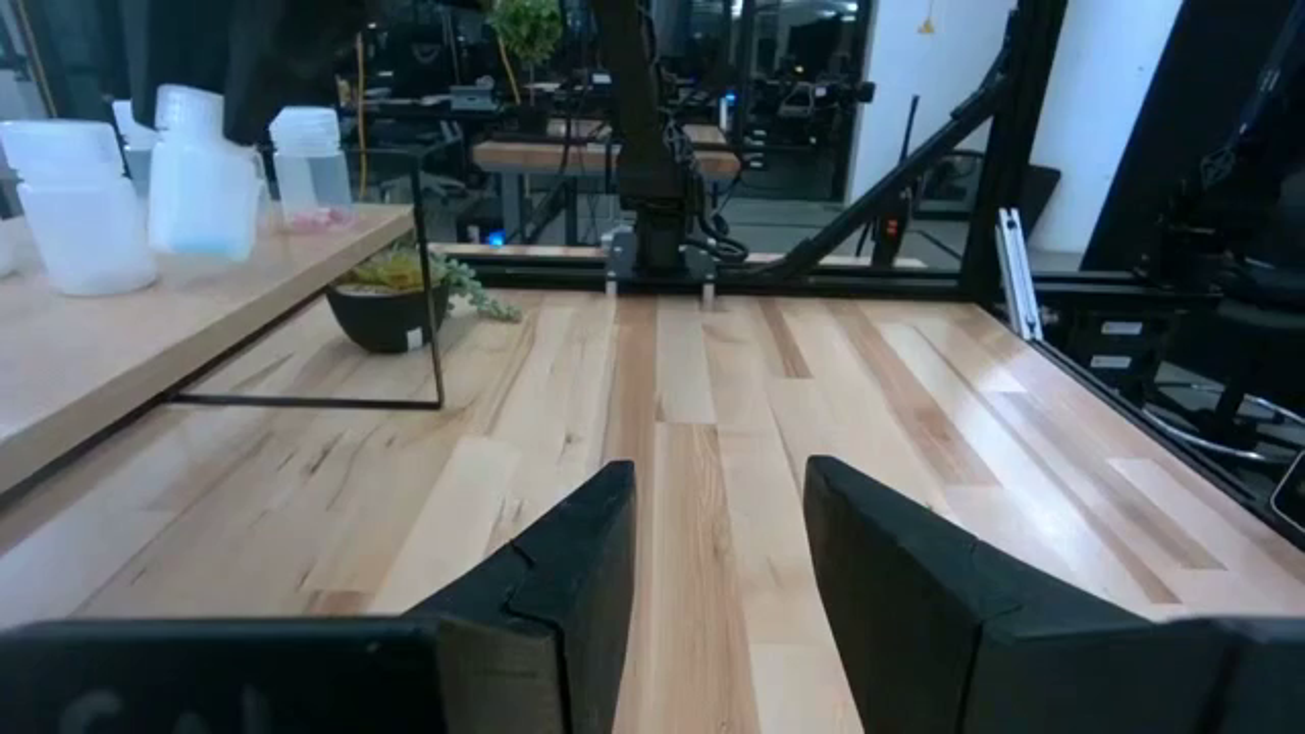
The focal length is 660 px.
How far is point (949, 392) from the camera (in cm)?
54.7
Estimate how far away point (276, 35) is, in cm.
23.8
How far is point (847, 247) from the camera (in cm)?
87.7
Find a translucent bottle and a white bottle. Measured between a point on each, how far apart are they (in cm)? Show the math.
Translucent bottle: at (200, 166), depth ≈ 25.0 cm
White bottle: at (78, 200), depth ≈ 24.1 cm
Gap across the image ≈ 4.2 cm
Depth gap = 25.0 - 24.1 = 0.9 cm
Total distance = sqrt(gap across the image^2 + depth gap^2) = sqrt(4.2^2 + 0.9^2) = 4.3 cm
